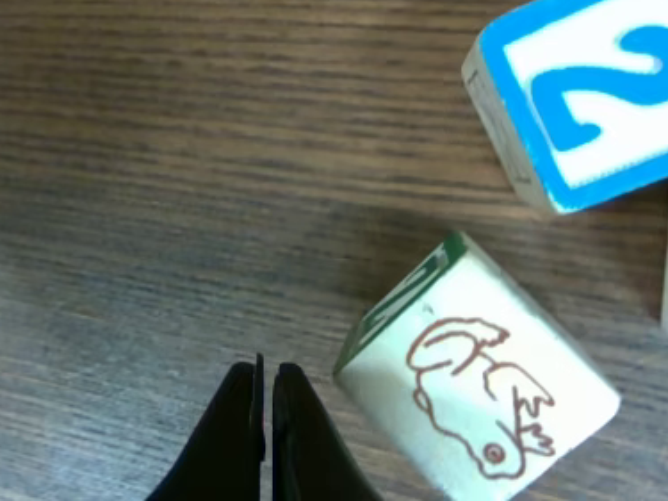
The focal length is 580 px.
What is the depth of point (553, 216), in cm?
10.8
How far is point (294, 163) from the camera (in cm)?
12.1
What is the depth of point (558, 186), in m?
0.08
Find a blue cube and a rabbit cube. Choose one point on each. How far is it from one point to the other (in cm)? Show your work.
Blue cube: at (629, 72), depth ≈ 7.8 cm
Rabbit cube: at (478, 384), depth ≈ 8.3 cm
Offset across the image ≈ 4.8 cm
Depth offset = 8.3 - 7.8 = 0.5 cm
Total distance = √(offset across the image² + depth offset²) = √(4.8² + 0.5²) = 4.8 cm
